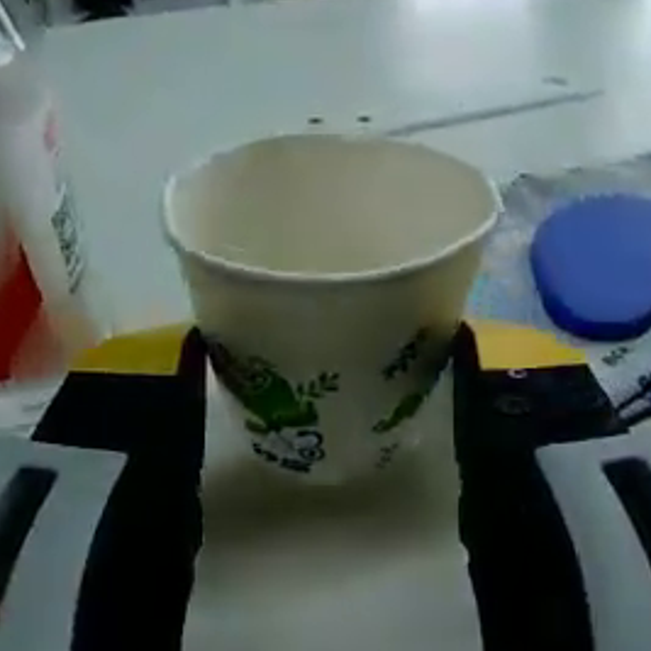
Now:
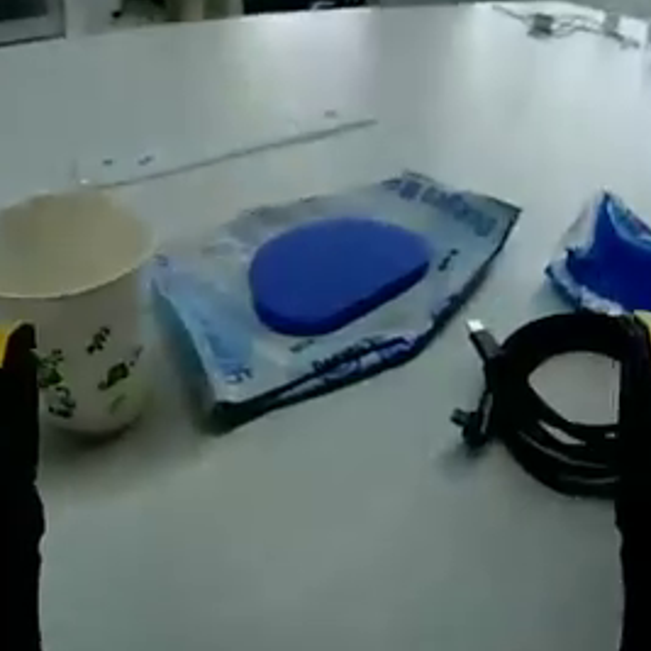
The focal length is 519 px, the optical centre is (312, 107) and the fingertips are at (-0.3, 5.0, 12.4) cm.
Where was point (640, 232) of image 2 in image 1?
out of view
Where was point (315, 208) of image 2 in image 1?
[581, 181]
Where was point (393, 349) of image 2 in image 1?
out of view
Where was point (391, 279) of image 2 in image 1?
out of view
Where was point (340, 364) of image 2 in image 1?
out of view
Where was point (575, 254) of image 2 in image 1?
out of view
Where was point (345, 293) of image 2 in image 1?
out of view
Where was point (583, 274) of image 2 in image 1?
out of view
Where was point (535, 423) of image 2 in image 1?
out of view
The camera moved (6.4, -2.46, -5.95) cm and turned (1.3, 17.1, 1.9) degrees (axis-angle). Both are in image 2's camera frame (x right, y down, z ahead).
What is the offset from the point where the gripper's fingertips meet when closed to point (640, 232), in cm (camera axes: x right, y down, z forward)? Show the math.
Match in image 1: out of view, so can't triangulate
Depth by eye: about 26.4 cm
Right of the camera: about 19.9 cm
Down from the camera: about 7.6 cm
From the fingertips = (right, down, depth) - fingertips = (19.9, 7.6, 26.4) - (-0.3, 5.0, 12.4) = (20.2, 2.6, 14.0) cm
Would the fingertips close on that exact spot? no
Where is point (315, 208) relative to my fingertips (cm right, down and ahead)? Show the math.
Match in image 1: (581, 181)
Lens distortion: too large to triangulate
Depth by eye: about 32.6 cm
Right of the camera = (x - centre x) * depth / focal length = (315 - 312) * 32.6 / 519 = 0.2 cm
Down from the camera = (y - centre y) * depth / focal length = (208 - 107) * 32.6 / 519 = 6.3 cm
From the fingertips = (right, down, depth) - fingertips = (0.2, 6.3, 32.6) - (-0.3, 5.0, 12.4) = (0.5, 1.3, 20.2) cm
Would the fingertips close on that exact spot? no
